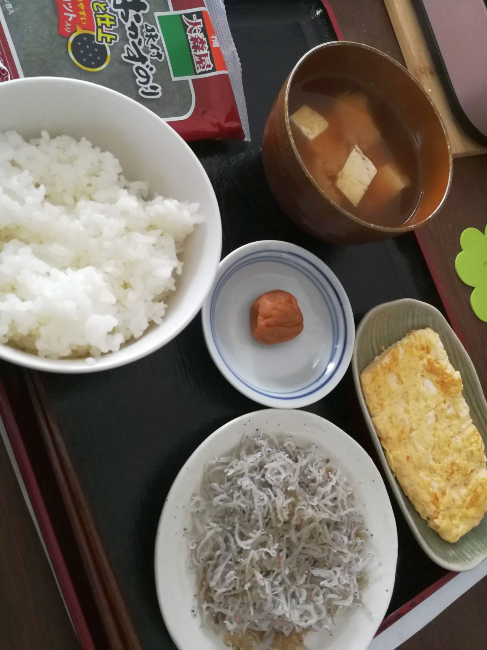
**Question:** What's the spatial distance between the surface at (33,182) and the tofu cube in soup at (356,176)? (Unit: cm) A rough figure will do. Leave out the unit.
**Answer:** 16

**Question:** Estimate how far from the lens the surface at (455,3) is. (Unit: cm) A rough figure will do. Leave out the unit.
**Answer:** 40

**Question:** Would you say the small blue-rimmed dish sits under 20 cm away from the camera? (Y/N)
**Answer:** N.

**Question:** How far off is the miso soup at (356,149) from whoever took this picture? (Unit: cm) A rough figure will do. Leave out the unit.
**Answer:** 32

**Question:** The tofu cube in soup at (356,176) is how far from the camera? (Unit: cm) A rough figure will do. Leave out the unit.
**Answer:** 31

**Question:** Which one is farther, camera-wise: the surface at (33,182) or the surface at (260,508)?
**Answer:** surface at (260,508)

